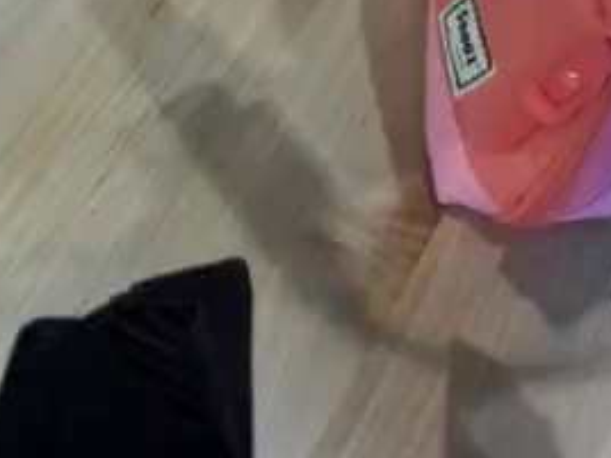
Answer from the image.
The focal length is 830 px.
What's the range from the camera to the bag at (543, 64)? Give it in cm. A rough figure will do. 28
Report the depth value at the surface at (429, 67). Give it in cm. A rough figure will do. 33
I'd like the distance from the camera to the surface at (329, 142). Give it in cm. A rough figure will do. 34
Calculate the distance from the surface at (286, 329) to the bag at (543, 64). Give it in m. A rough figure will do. 0.13
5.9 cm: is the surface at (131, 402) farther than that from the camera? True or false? true
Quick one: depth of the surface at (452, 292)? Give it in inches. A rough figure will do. 13
